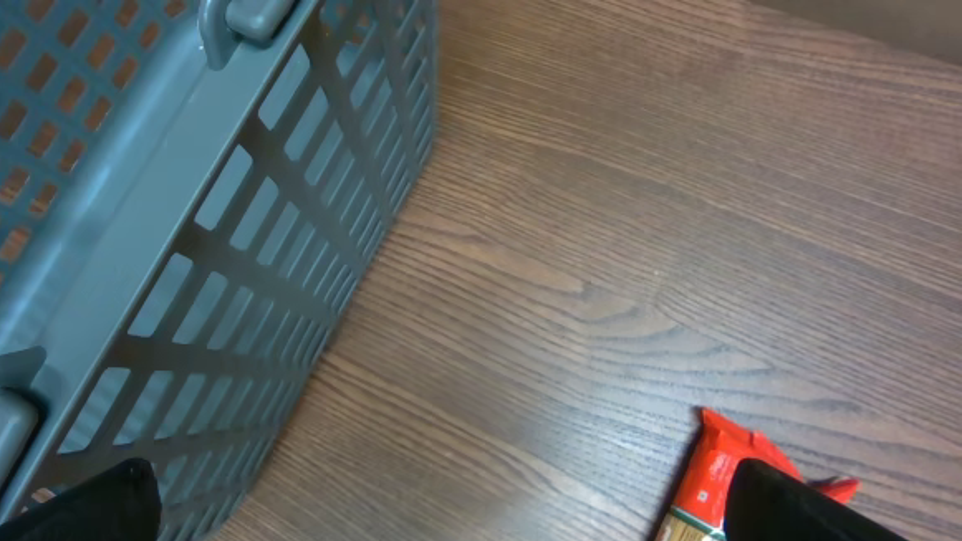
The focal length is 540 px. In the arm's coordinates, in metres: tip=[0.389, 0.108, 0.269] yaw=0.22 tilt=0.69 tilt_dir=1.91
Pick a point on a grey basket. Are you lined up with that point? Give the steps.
Grey basket: pixel (158, 182)
Spot straight below the gripper: (471, 442)
Offset right in the picture ≈ -0.072 m
Offset up in the picture ≈ 0.070 m
Picture right, in the arm's axes = (cos(yaw), sin(yaw)) = (cos(0.22), sin(0.22)) = (0.976, 0.218)
Picture up, in the arm's axes = (-sin(yaw), cos(yaw)) = (-0.218, 0.976)
Move = offset right × picture right + offset up × picture up = -0.072 × (0.976, 0.218) + 0.070 × (-0.218, 0.976) = (-0.086, 0.053) m
Target = tip + move = (0.389, 0.108) + (-0.086, 0.053) = (0.303, 0.161) m
Length of the move = √((-0.086)² + 0.053²) = 0.101 m
Lined up (within 0.02 m)? 0.101 ≥ 0.02, so no
